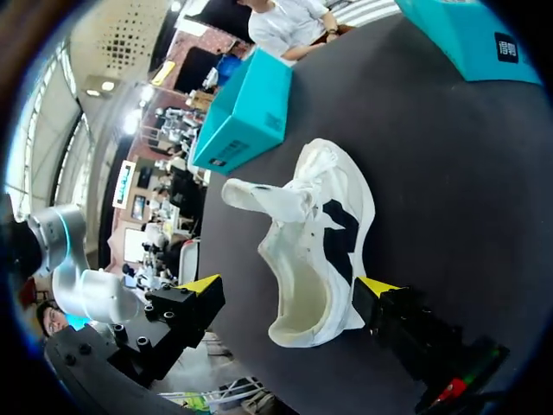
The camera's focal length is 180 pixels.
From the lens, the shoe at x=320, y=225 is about nineteen centimetres away.
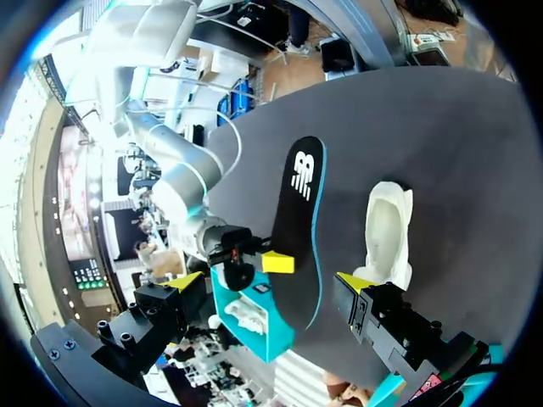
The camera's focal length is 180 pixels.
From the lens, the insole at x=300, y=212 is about nineteen centimetres away.
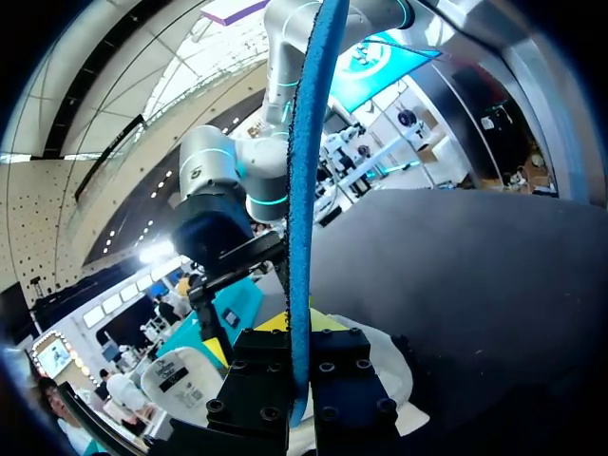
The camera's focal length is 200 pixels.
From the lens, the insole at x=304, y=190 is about six centimetres away.
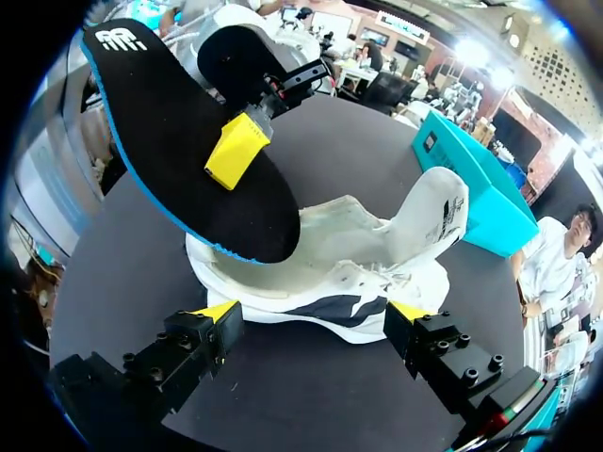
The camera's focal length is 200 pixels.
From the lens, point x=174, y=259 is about twenty centimetres away.
